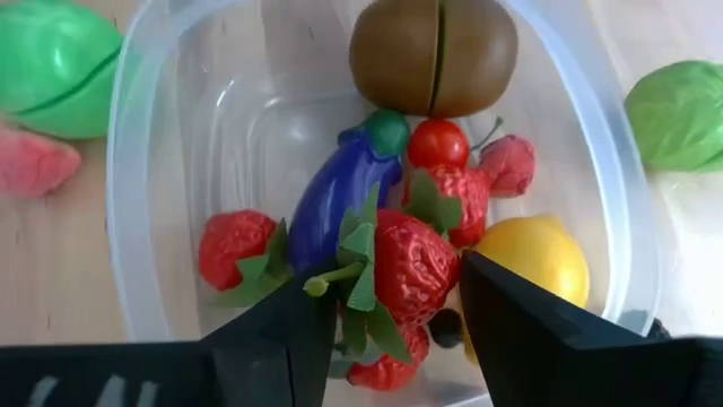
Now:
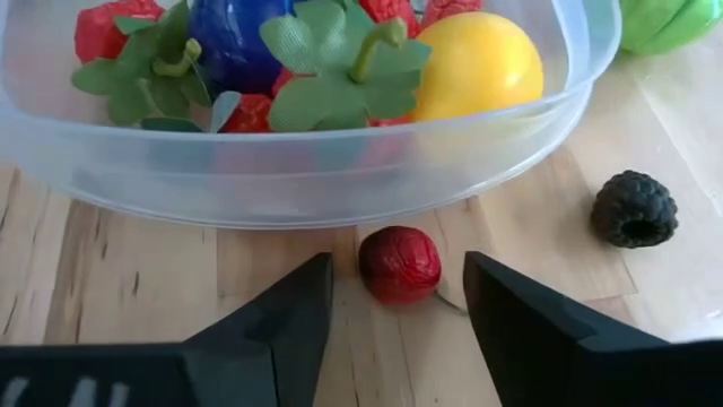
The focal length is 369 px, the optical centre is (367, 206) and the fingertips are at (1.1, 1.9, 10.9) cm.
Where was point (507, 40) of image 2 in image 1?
[562, 256]
